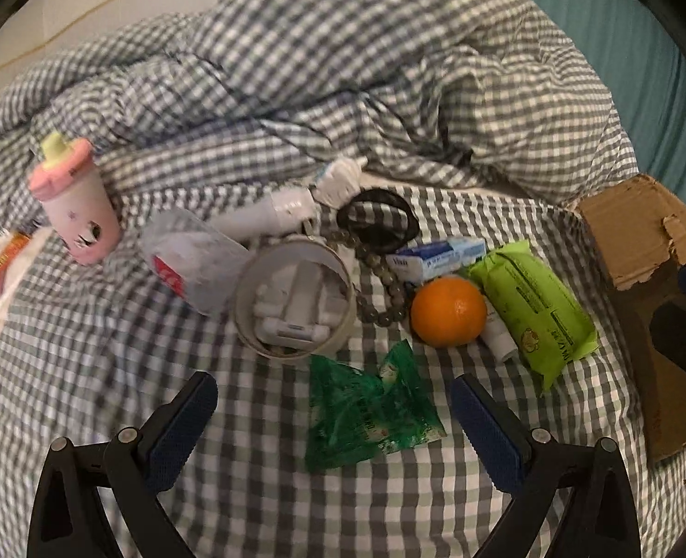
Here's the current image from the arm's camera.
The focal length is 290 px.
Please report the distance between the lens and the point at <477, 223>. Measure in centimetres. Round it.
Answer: Depth: 30 cm.
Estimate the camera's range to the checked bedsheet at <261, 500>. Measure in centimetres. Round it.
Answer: I'd estimate 12 cm.
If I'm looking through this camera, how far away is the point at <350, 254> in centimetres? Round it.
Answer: It's about 24 cm away.
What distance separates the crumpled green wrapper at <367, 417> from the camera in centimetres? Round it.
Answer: The crumpled green wrapper at <367, 417> sits about 15 cm away.
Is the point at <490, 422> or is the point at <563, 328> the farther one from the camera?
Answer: Looks like the point at <563, 328>.
